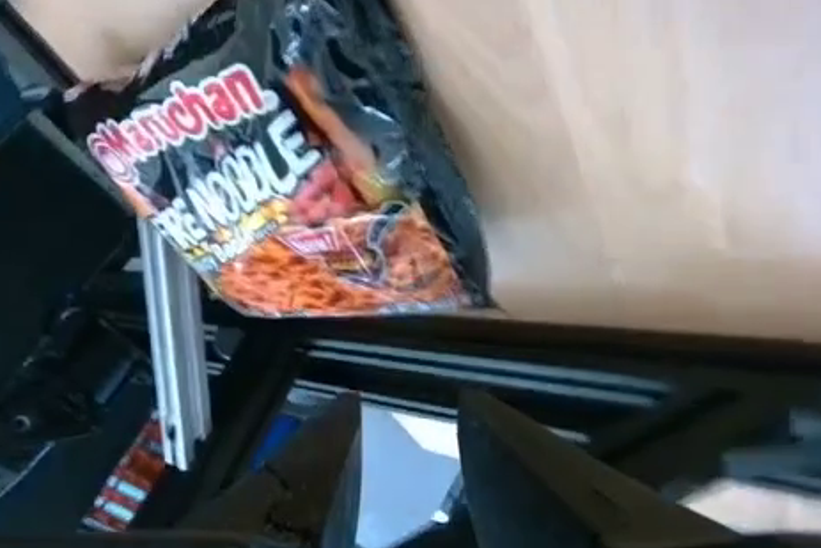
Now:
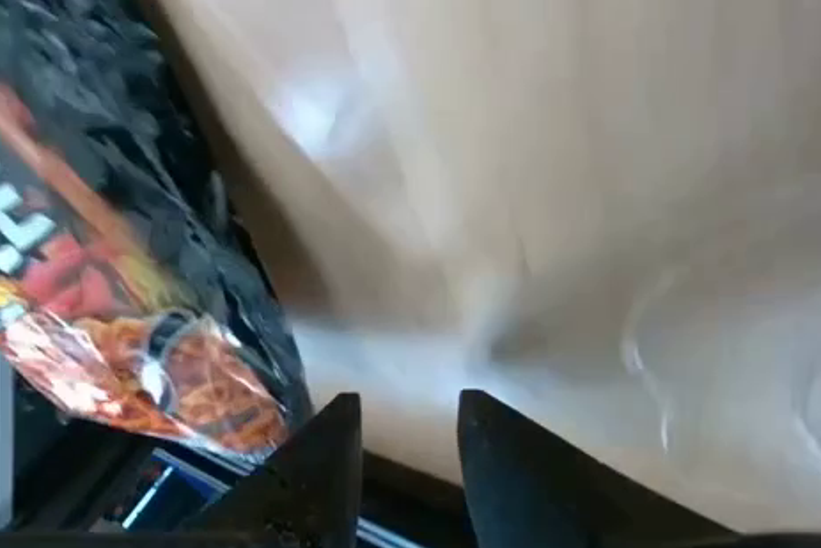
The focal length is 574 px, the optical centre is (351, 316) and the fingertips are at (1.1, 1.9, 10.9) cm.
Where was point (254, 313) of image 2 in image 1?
[446, 198]
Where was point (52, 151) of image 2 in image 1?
[332, 103]
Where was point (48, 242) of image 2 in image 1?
[316, 167]
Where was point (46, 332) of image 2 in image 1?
[287, 241]
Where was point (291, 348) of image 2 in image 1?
[471, 222]
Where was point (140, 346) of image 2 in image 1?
[366, 233]
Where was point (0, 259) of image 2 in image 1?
[282, 185]
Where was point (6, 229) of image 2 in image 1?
[291, 163]
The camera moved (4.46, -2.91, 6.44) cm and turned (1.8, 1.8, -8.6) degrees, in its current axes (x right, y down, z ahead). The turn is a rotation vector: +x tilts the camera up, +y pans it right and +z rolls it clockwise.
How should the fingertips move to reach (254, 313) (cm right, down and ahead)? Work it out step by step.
Same point in image 1: (446, 198)
Lens distortion: small
Without the rotation = (446, 198) rotated by (-1.8, -1.8, 8.6) degrees = (442, 231)
Disparity in x = 442 - 254 = 188 px
Pixels from centre = 442 - 351 = 91 px
Depth = (focal length * move right - pixels from centre * move ahead) / disparity = (574 * 4.46 - 91 * 6.44) / 188 = (2560.04 - 586.04) / 188 = 1974 / 188 = 10.5 cm
Right of the camera = (x - centre x) * depth / focal length = (254 - 351) * 10.5 / 574 = -1.8 cm
Down from the camera = (y - centre y) * depth / focal length = (313 - 316) * 10.5 / 574 = -0.1 cm
Offset = (right, down, depth) - fingertips = (-1.8, -0.1, 10.5) - (1.1, 1.9, 10.9) = (-2.9, -2.0, -0.4) cm
Would the fingertips close on that exact spot? no
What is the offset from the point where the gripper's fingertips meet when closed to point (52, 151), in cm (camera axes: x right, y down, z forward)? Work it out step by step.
Same point in image 1: (332, 103)
Lens distortion: small
Without the rotation = (332, 103) rotated by (-1.8, -1.8, 8.6) degrees = (345, 121)
Disparity in x = 345 - 52 = 293 px
Pixels from centre = 345 - 351 = -6 px
Depth = (focal length * move right - pixels from centre * move ahead) / disparity = (574 * 4.46 - (-6) * 6.44) / 293 = (2560.04 - (-38.64)) / 293 = 2598.68 / 293 = 8.9 cm
Right of the camera = (x - centre x) * depth / focal length = (52 - 351) * 8.9 / 574 = -4.6 cm
Down from the camera = (y - centre y) * depth / focal length = (151 - 316) * 8.9 / 574 = -2.6 cm
Offset = (right, down, depth) - fingertips = (-4.6, -2.6, 8.9) - (1.1, 1.9, 10.9) = (-5.7, -4.5, -2.0) cm
Would the fingertips close on that exact spot? no
